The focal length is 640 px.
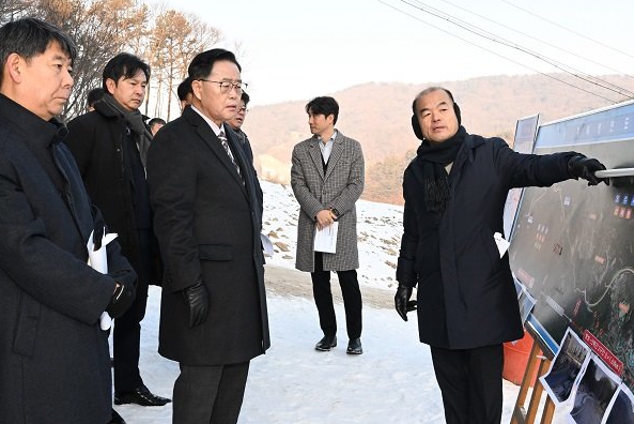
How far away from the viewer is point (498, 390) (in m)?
3.10

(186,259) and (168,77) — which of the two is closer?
(186,259)

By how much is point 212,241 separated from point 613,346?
5.23ft

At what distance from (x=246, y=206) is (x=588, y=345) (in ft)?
4.88

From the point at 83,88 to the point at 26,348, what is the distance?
2886 centimetres

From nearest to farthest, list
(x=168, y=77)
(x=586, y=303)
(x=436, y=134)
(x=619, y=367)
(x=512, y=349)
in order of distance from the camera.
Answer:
(x=619, y=367)
(x=586, y=303)
(x=436, y=134)
(x=512, y=349)
(x=168, y=77)

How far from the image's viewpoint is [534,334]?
9.99ft

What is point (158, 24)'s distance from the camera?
32.5 meters

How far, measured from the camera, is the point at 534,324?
3069 millimetres

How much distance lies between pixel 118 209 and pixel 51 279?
1.96 m

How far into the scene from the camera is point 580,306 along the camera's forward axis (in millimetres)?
2551

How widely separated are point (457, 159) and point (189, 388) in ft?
5.29

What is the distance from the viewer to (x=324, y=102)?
5.22 m

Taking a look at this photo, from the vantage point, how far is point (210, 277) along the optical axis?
2.72 metres

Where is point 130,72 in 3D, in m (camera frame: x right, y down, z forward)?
(-1.06, -0.80, 3.67)

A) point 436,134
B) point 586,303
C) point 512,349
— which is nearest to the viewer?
point 586,303

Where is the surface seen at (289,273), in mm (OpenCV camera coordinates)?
(-404, 900, 9403)

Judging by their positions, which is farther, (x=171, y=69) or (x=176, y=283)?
(x=171, y=69)

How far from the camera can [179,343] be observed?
2.73 meters

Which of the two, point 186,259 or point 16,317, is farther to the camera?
point 186,259

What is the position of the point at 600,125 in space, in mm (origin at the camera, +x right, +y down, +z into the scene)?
(1271, -386, 2809)

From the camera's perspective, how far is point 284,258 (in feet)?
36.0

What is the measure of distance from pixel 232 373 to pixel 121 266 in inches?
38.4
